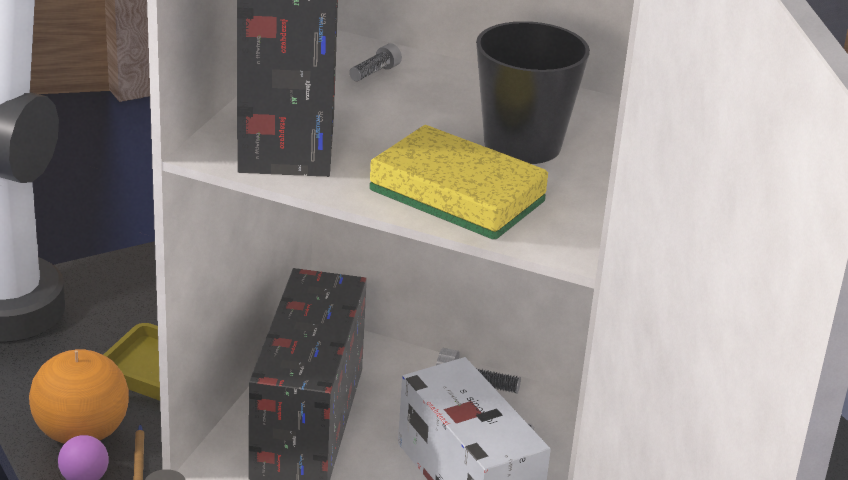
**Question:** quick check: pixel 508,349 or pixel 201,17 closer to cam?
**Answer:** pixel 201,17

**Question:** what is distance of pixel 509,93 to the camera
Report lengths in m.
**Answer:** 1.17

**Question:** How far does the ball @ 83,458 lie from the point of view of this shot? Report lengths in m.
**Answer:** 1.31

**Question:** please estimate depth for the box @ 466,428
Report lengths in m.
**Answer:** 1.30

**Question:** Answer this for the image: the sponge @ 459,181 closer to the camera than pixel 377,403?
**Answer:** yes

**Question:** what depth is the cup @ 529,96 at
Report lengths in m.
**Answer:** 1.17

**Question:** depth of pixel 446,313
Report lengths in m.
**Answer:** 1.48

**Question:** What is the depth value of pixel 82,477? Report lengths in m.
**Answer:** 1.32

